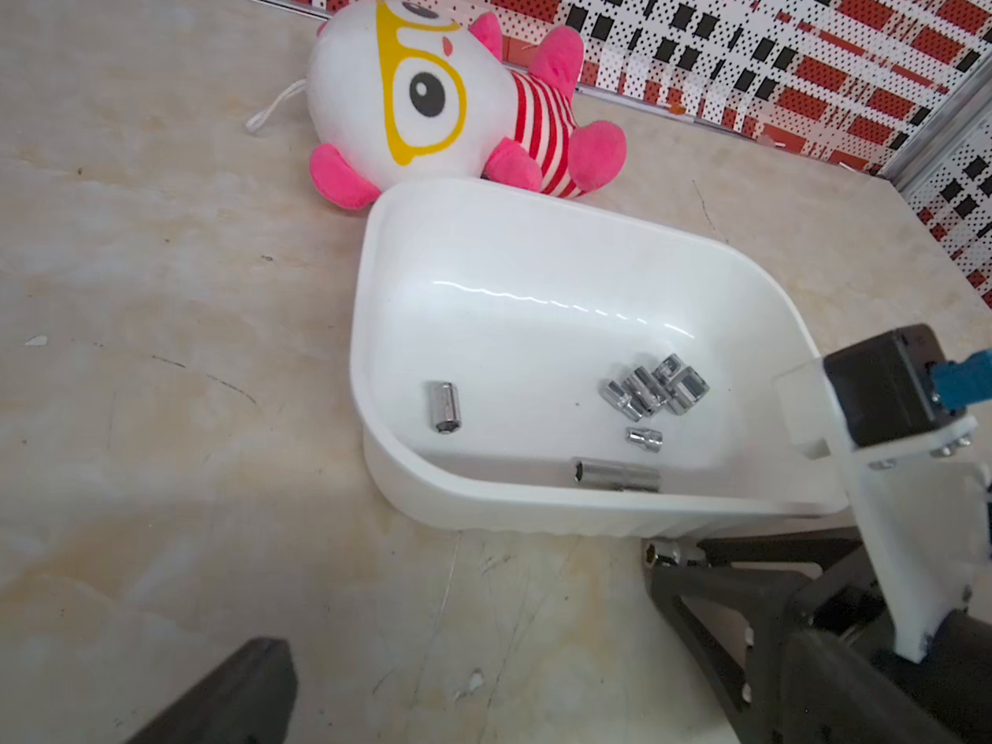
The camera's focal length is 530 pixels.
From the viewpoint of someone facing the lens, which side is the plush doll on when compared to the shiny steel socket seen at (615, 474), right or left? right
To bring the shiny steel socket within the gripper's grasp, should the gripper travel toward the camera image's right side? yes
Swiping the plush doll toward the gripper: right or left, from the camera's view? right
